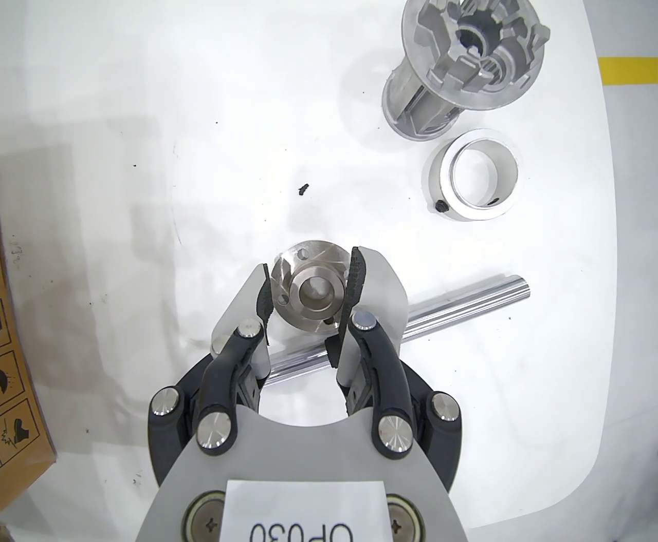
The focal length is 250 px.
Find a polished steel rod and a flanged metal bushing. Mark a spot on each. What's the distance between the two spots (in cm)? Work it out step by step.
Polished steel rod: at (437, 315), depth ≈ 14.8 cm
Flanged metal bushing: at (300, 279), depth ≈ 14.1 cm
Gap across the image ≈ 8.6 cm
Depth gap = 14.8 - 14.1 = 0.7 cm
Distance = sqrt(gap across the image^2 + depth gap^2) = sqrt(8.6^2 + 0.7^2) = 8.6 cm
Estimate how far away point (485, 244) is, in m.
0.151
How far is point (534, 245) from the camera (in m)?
0.151
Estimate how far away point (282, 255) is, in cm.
14.9
